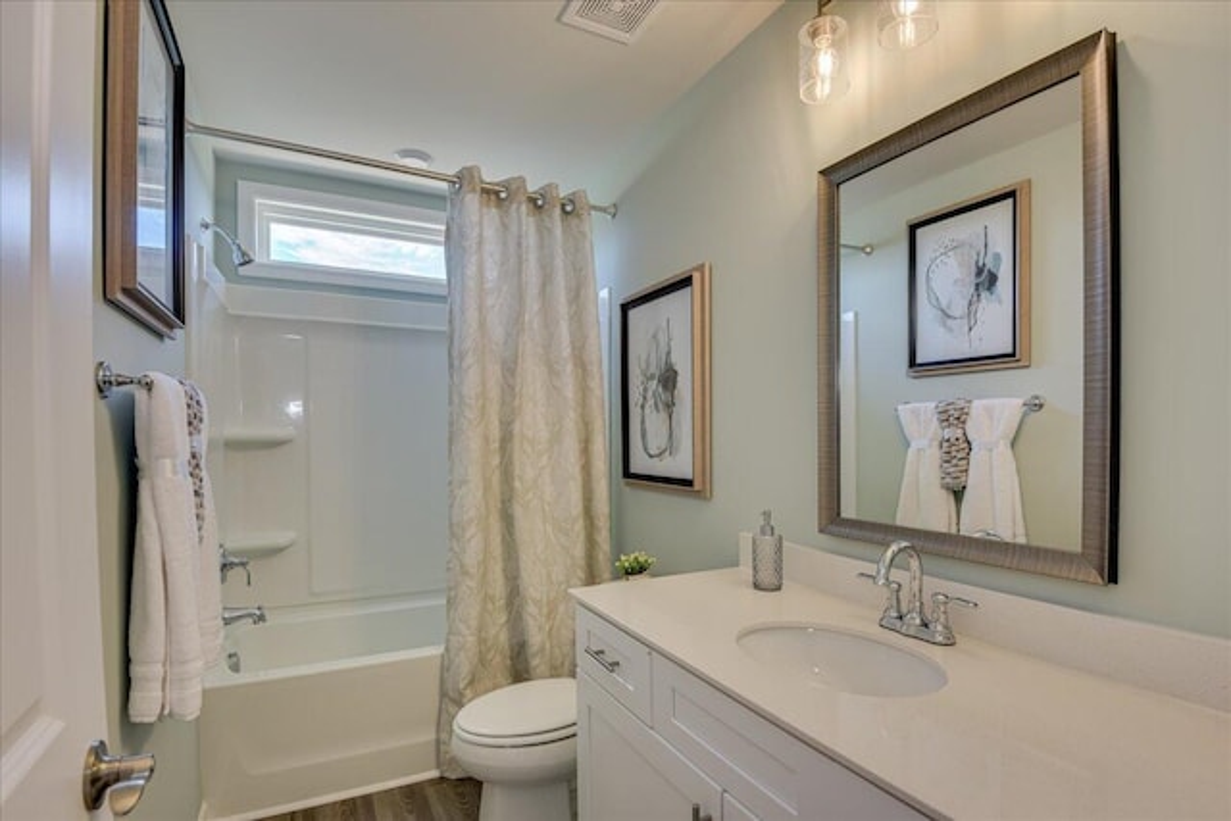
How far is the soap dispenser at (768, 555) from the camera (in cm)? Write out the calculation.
Endpoints: (767, 509), (766, 592)
Physical size ≈ 21.2 cm
Size in pixels = sqrt((767 - 766)^2 + (592 - 509)^2) = 83 px
Focal length ≈ 600 px
Depth = focal length * physical size / size in pixels = 600 * 21.2 / 83 = 153.3 cm
